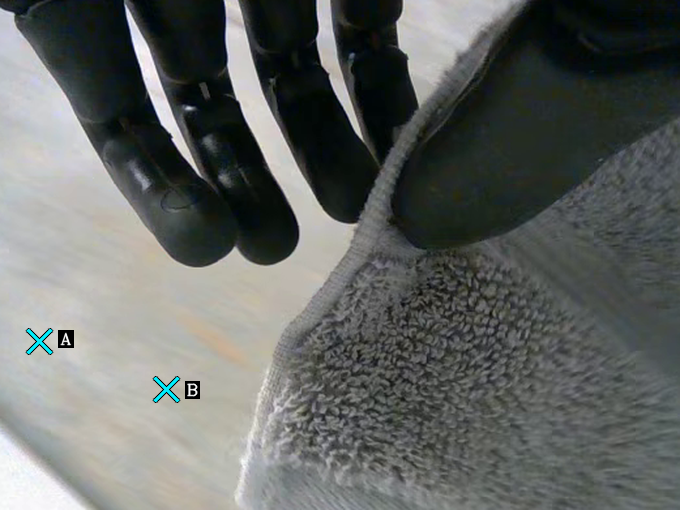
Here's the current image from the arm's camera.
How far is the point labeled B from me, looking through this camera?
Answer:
56.2 centimetres
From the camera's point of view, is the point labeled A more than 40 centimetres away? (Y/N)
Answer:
Y
